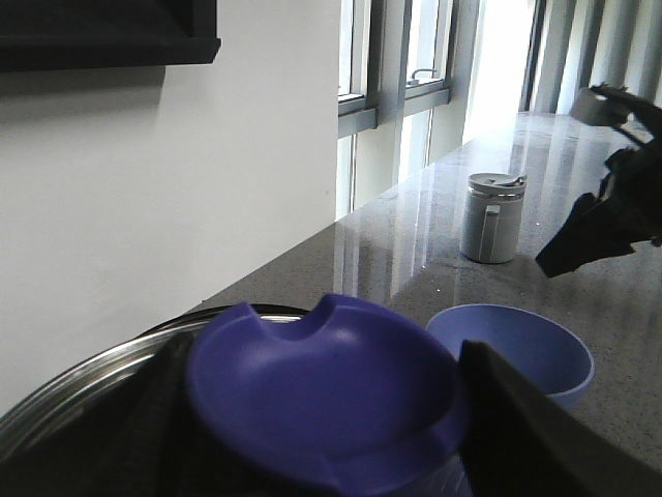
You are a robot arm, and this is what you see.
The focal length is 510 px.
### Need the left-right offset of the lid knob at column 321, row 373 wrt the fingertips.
2 millimeters left.

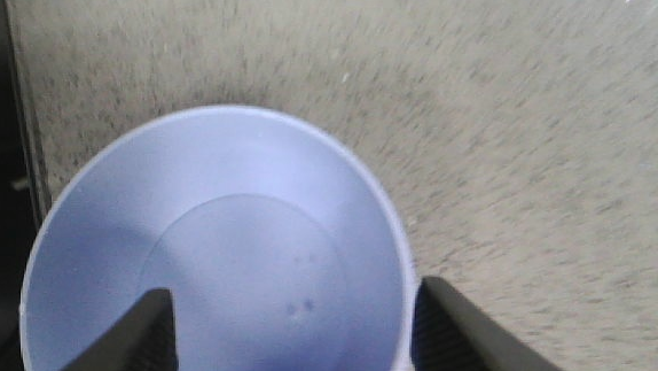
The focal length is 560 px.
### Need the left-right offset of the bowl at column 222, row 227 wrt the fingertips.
35 millimeters left.

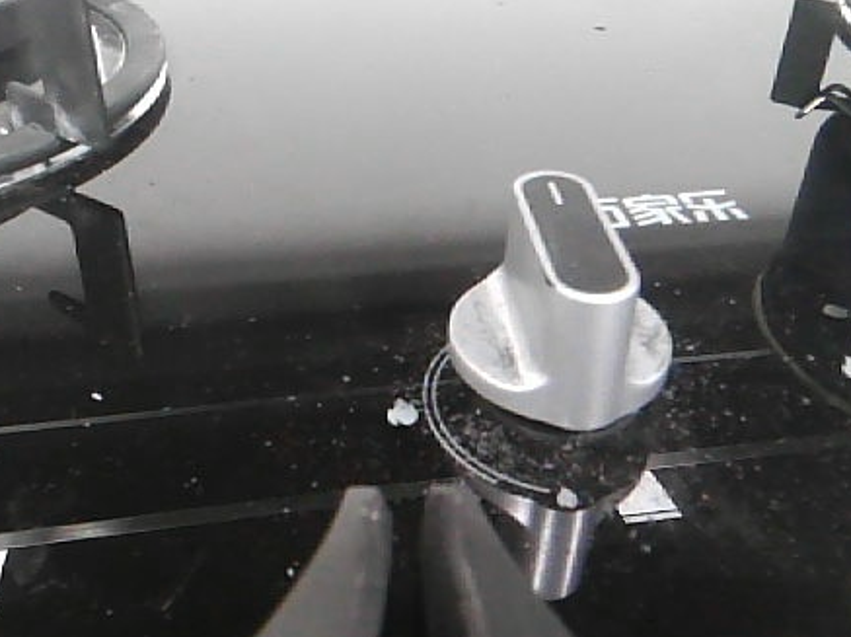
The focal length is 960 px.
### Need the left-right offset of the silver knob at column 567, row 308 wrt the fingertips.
28 millimeters right.

